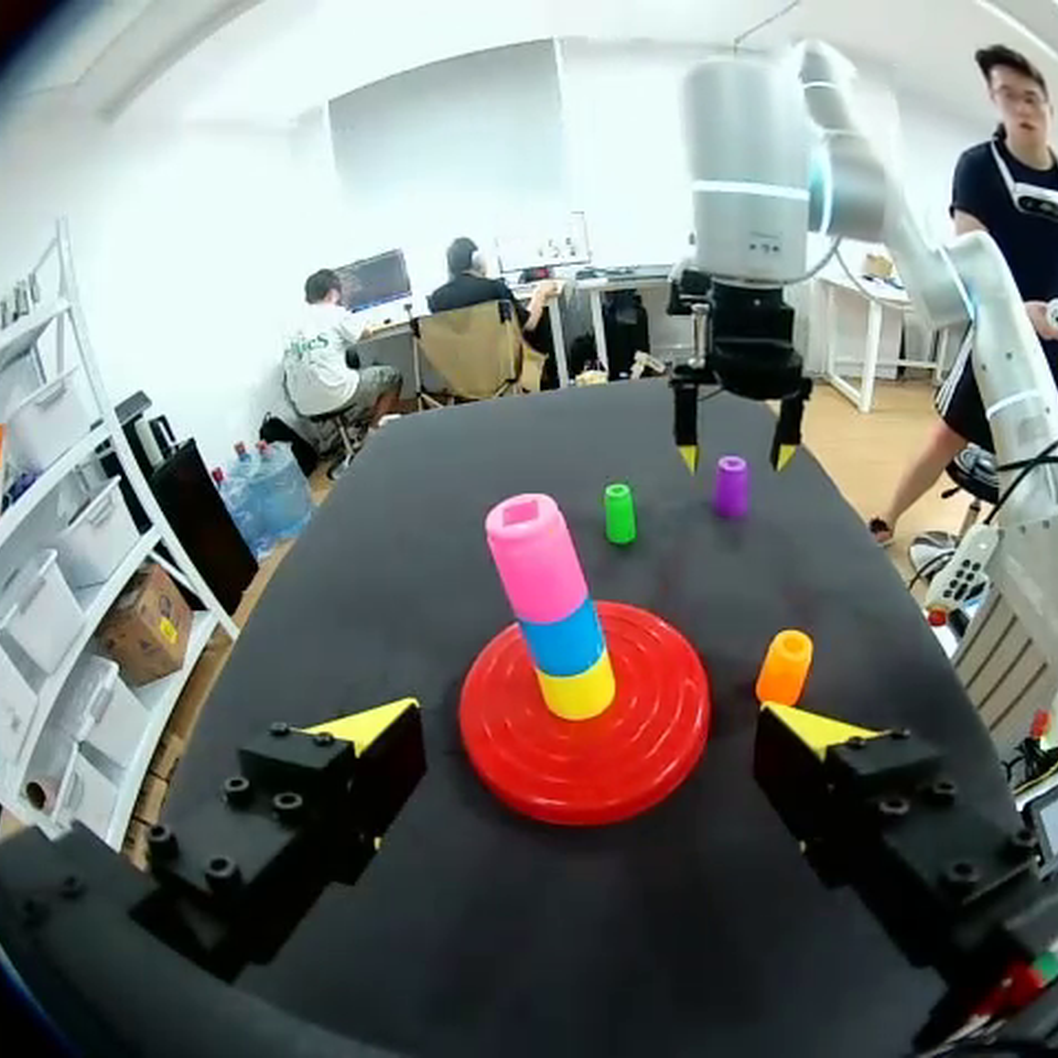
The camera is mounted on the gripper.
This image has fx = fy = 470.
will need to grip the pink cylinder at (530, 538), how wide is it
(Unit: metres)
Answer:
0.036 m.
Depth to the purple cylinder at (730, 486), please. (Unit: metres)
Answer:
0.444 m.
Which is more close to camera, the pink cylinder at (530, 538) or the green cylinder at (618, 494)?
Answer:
The pink cylinder.
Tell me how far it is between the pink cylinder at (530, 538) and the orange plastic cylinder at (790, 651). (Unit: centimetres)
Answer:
18.7 cm.
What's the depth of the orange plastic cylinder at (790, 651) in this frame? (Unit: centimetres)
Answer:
27.4 cm.
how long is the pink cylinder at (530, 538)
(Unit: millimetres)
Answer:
63 mm.
